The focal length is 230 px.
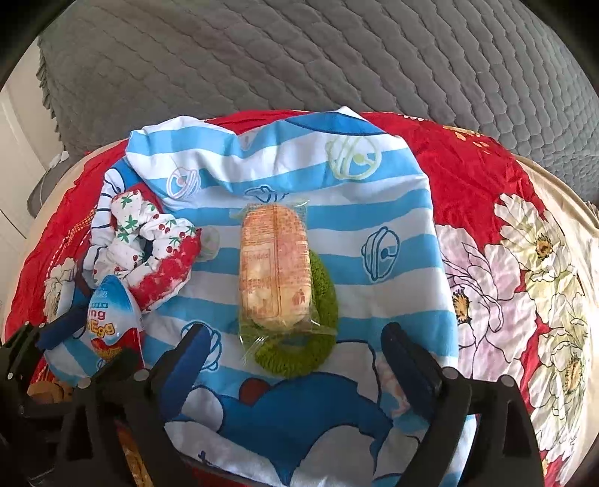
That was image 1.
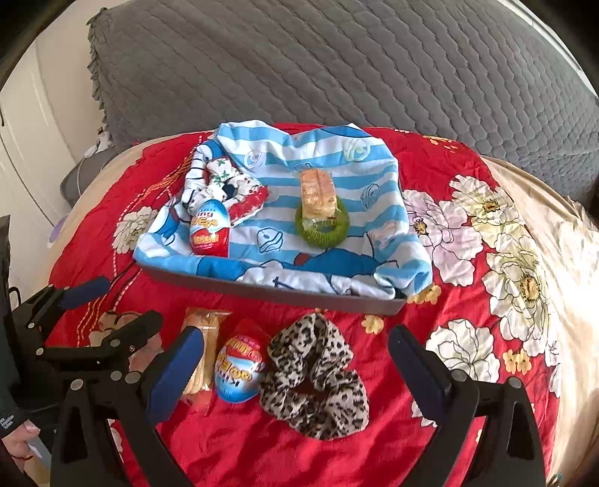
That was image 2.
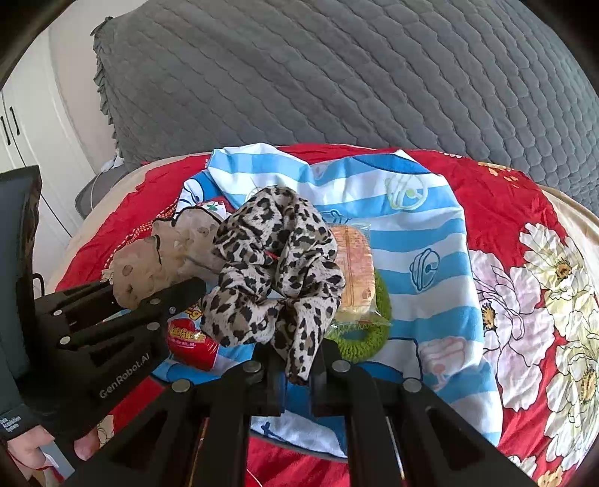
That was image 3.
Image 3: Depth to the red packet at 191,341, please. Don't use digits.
five inches
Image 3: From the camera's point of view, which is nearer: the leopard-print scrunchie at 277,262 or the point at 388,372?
the leopard-print scrunchie at 277,262
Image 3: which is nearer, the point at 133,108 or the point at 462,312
the point at 462,312
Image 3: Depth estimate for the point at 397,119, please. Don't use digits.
fifteen inches
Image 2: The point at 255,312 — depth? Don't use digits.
nine inches
